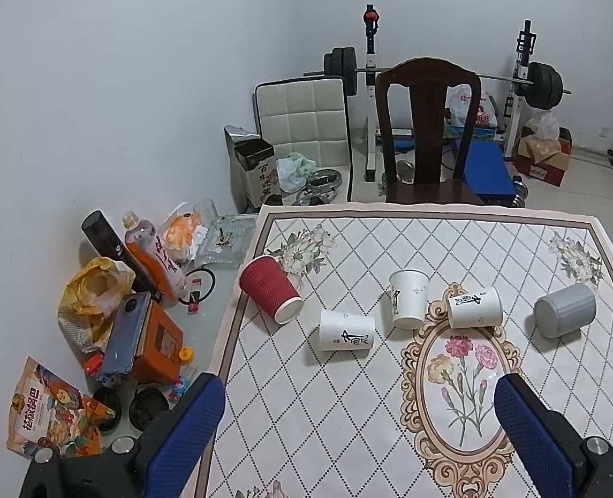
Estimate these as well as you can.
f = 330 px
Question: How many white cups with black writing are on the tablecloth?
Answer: There are three white cups with black writing.

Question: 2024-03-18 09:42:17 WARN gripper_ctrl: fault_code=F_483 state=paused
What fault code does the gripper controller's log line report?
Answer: The log line reports fault code F_483.

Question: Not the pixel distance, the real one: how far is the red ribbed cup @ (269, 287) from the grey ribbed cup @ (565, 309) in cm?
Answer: 53.3

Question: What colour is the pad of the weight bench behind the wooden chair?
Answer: The pad of the weight bench is blue.

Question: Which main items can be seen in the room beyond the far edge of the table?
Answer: Two chairs, a barbell on a rack, a weight bench, a cardboard box

